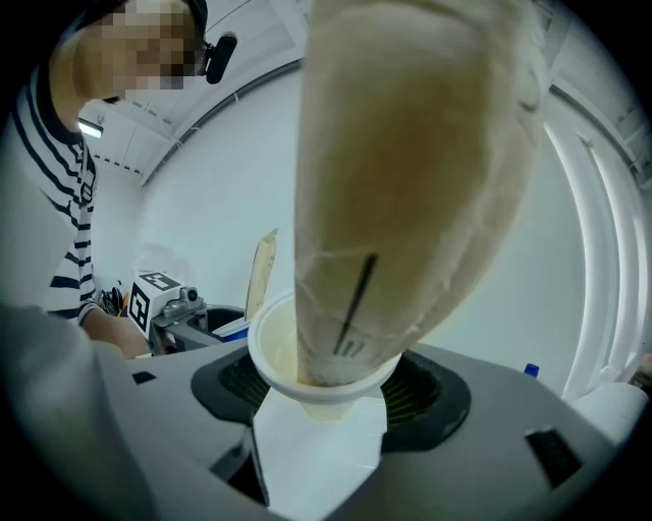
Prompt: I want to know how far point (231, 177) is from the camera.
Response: 70.6 centimetres.

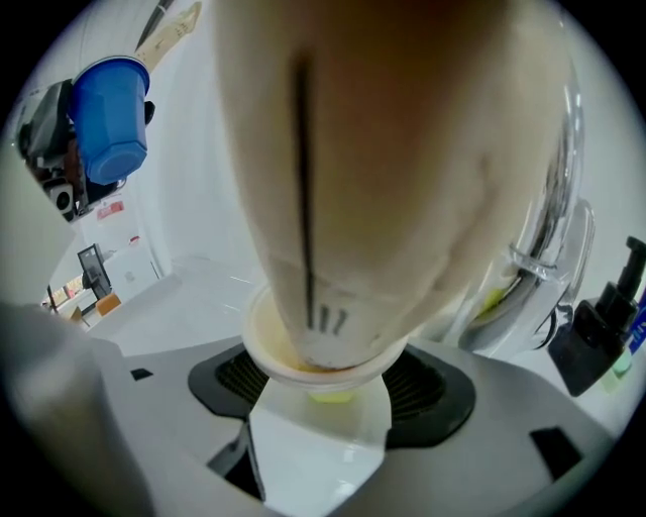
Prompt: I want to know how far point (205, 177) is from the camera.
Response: 19.0 centimetres.

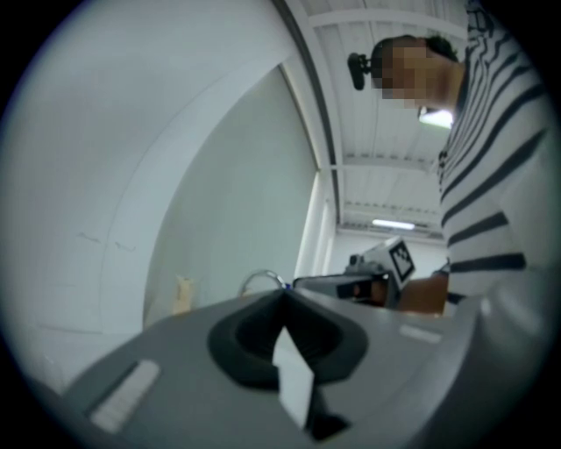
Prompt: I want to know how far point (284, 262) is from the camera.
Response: 126.4 centimetres.

